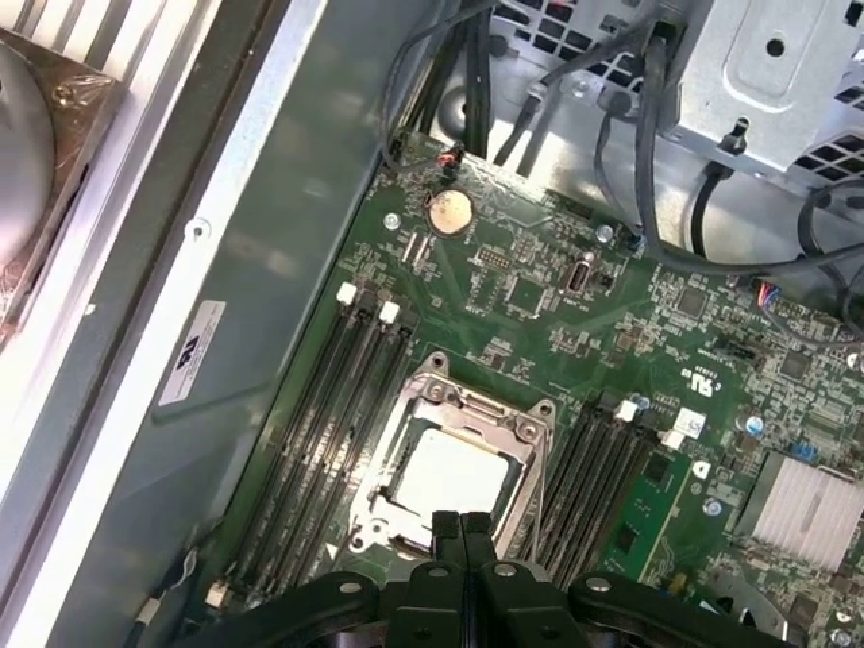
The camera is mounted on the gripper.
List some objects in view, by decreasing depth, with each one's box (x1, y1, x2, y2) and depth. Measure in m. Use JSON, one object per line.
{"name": "black cable", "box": [593, 92, 632, 221], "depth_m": 0.266}
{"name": "black cable", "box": [462, 0, 482, 155], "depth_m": 0.263}
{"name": "black cable", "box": [690, 162, 733, 258], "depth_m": 0.261}
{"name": "black cable", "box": [477, 9, 493, 158], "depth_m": 0.252}
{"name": "black memory slot", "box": [265, 327, 385, 591], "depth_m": 0.251}
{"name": "black memory slot", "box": [250, 308, 373, 583], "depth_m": 0.251}
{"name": "silver heatsink", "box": [737, 452, 864, 571], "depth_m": 0.245}
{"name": "green motherboard", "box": [201, 157, 864, 645], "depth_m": 0.241}
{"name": "black cable", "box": [494, 27, 645, 166], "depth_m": 0.220}
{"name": "black cable", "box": [379, 0, 498, 173], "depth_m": 0.211}
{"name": "black cable", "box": [634, 36, 864, 275], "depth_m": 0.183}

